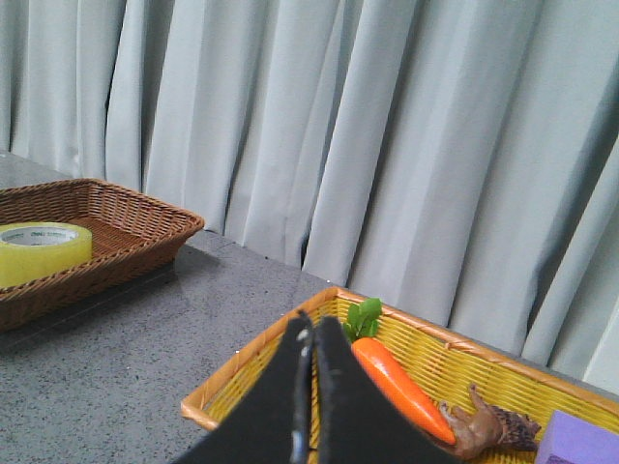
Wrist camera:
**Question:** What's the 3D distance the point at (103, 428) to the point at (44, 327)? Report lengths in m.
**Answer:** About 0.160 m, straight-line.

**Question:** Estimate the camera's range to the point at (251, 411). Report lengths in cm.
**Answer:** Roughly 7.4 cm from the viewpoint.

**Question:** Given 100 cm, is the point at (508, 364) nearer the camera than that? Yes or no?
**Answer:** yes

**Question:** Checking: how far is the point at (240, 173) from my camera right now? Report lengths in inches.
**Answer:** Roughly 32.4 in.

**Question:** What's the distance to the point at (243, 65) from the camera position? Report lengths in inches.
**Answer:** It's roughly 29.8 in from the lens.

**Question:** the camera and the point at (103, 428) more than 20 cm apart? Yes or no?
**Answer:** yes

